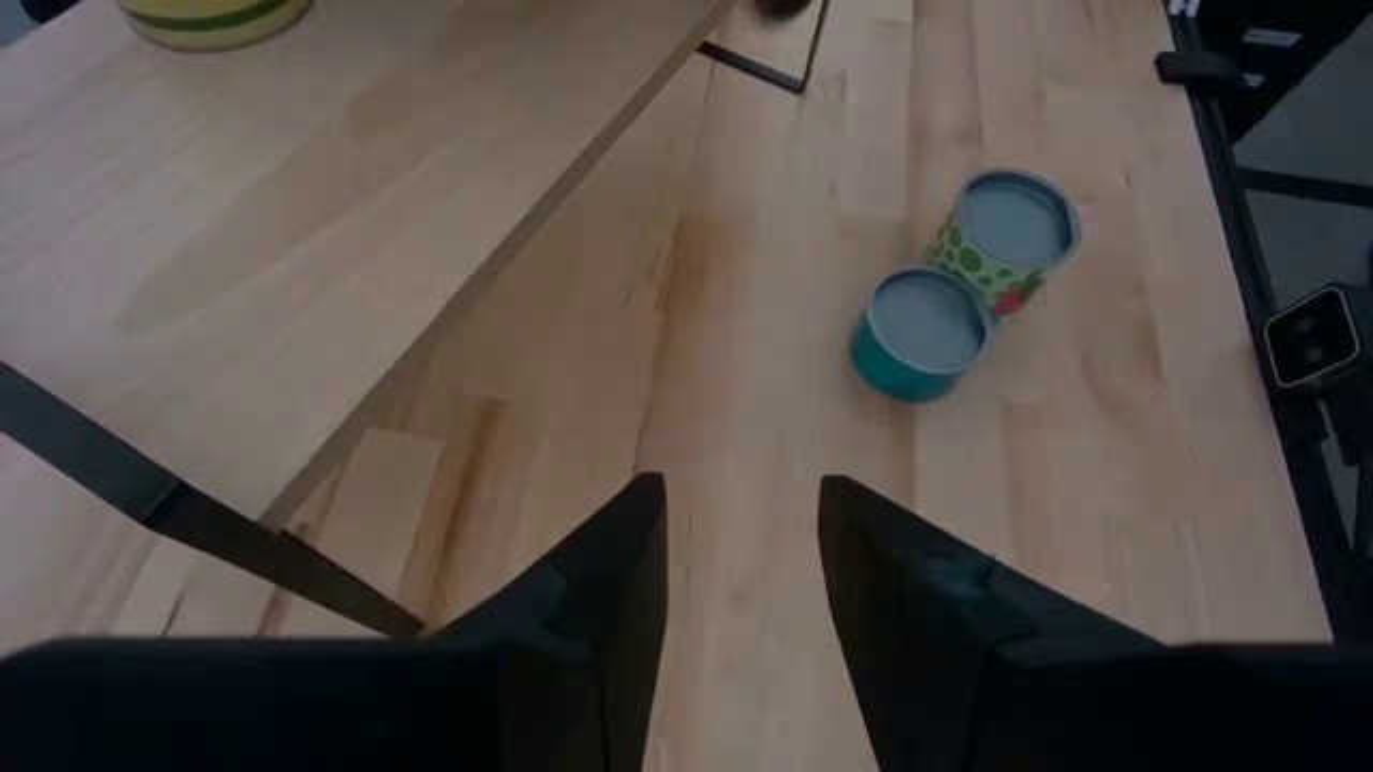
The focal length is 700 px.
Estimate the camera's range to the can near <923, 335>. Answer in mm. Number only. 347
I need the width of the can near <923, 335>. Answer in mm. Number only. 58
